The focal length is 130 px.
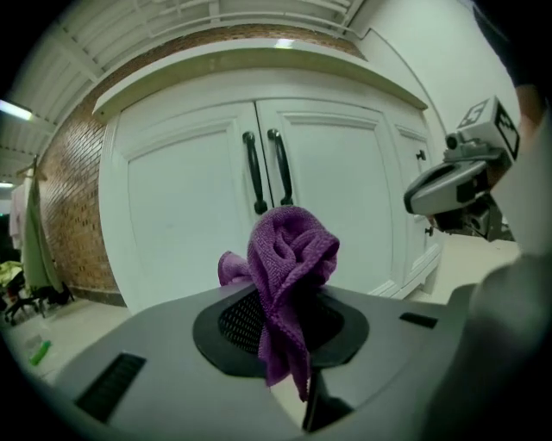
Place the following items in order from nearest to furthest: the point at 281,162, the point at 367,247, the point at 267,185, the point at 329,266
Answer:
the point at 329,266 → the point at 281,162 → the point at 267,185 → the point at 367,247

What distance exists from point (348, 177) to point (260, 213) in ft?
0.53

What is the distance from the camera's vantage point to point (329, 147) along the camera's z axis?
0.641 ft

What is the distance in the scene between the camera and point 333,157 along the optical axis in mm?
197

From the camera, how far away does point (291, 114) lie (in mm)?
179

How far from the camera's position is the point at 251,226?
180 millimetres

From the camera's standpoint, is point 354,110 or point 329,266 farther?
point 354,110

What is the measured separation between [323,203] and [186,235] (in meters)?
0.21

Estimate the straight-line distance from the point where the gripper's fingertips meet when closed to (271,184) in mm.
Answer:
123

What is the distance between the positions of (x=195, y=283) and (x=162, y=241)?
8.3cm

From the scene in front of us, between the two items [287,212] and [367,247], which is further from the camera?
[367,247]

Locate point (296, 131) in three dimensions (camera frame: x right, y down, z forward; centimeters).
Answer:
(3.1, -13.9, 18.5)

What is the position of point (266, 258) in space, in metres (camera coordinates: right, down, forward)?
(-0.007, 0.027, 0.082)

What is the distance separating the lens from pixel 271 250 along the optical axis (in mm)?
86

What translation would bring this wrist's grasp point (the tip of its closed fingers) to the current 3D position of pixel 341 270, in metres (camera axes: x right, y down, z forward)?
(0.108, 0.042, 0.099)

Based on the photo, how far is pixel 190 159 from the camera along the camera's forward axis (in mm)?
165

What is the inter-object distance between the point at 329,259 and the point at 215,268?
160mm

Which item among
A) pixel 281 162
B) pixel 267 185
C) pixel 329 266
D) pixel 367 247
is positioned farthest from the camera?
pixel 367 247

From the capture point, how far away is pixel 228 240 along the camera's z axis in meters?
0.18

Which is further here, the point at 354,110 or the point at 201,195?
the point at 354,110

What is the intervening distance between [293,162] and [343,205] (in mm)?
109

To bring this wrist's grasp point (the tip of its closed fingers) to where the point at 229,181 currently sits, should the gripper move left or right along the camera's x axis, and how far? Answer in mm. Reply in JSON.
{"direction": "left", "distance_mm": 75}

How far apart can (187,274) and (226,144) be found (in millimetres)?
208

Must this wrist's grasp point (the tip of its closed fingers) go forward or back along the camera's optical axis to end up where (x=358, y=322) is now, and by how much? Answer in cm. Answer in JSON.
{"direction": "back", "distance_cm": 6.5}

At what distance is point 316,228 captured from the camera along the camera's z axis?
10.2 centimetres

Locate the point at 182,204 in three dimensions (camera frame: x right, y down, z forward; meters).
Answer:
(-0.138, -0.019, 0.166)

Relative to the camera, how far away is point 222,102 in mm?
162
